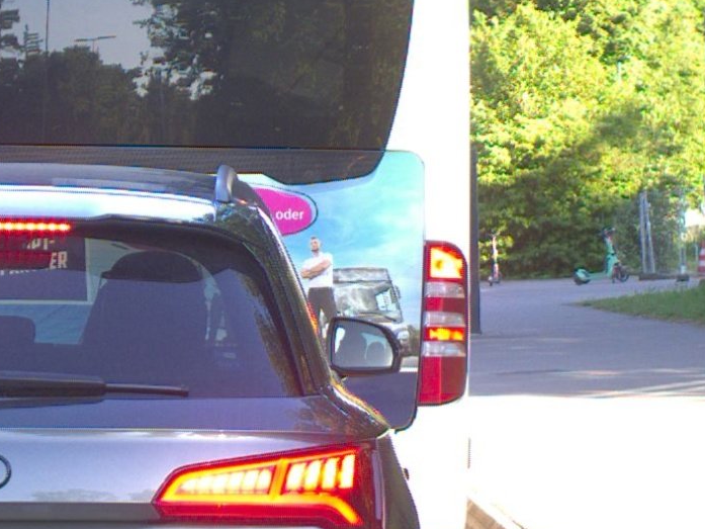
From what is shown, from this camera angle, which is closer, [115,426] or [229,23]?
[115,426]

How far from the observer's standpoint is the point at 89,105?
12.3m

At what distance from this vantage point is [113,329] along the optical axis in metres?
6.71

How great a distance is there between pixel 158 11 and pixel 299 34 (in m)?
0.51

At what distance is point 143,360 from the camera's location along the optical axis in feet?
21.9

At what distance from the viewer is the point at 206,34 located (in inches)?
486

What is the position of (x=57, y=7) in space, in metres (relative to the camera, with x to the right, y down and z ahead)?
(-1.05, -0.91, 12.24)

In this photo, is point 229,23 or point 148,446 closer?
point 148,446

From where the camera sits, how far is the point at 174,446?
22.0 ft

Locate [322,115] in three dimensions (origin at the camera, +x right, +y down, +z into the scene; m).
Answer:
(-0.11, -0.53, 12.35)

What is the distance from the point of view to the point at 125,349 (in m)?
6.72

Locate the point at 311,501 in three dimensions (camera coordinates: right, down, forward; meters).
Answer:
(-0.08, 0.45, 6.68)

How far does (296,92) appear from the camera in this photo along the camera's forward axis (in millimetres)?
12393

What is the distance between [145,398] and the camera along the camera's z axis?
259 inches

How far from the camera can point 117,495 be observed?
21.4 feet

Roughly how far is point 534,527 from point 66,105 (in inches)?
166

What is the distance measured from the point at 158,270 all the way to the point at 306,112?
541 centimetres

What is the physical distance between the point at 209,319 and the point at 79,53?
219 inches

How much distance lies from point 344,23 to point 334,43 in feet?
0.26

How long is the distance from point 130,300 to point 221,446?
1.32 feet
